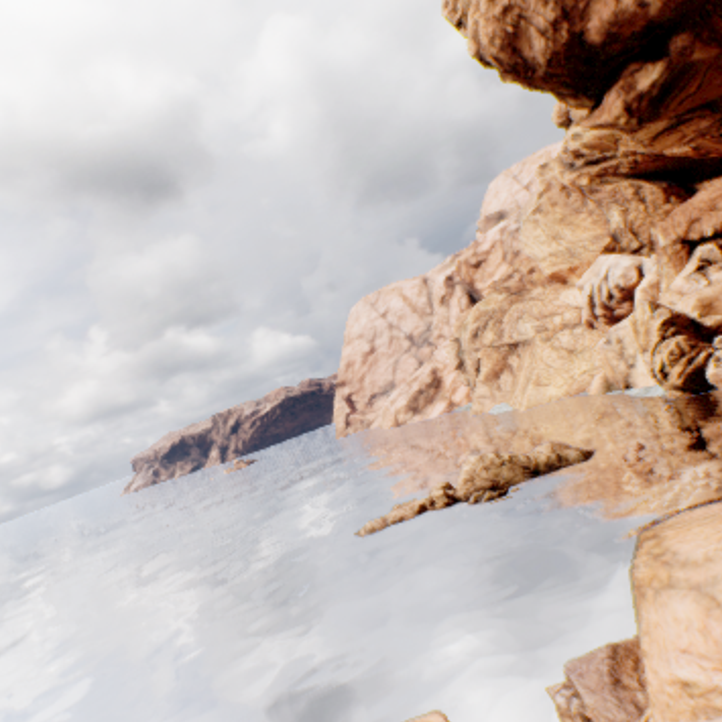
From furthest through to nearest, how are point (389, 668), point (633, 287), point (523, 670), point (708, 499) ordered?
point (633, 287) > point (708, 499) > point (389, 668) > point (523, 670)

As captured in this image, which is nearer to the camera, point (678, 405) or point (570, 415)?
point (678, 405)

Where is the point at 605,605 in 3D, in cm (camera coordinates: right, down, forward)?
(859, 897, 2501)

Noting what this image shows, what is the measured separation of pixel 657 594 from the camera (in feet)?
25.8

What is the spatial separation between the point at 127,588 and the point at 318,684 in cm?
3757

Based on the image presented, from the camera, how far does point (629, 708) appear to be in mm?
15714

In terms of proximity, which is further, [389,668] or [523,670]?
[389,668]

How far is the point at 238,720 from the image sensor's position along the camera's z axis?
24303 mm

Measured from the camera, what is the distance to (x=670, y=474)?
38.1 m

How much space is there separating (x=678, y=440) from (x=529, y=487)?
9.45 metres

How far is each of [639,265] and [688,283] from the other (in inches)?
493

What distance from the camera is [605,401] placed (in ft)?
225

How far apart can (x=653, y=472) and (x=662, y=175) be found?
46044mm

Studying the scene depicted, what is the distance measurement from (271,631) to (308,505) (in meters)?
34.5

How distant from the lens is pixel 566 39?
32.6 m

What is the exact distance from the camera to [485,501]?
45.2 metres

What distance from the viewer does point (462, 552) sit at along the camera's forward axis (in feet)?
119

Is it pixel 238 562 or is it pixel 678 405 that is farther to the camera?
pixel 678 405

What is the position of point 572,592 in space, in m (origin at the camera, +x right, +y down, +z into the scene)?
(8.03, 9.23, 26.89)

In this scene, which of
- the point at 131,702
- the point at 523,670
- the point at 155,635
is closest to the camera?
the point at 523,670

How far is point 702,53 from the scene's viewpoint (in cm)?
3054

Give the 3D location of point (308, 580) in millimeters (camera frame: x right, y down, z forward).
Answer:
(-3598, 13914, 40335)

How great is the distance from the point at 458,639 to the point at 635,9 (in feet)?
87.9
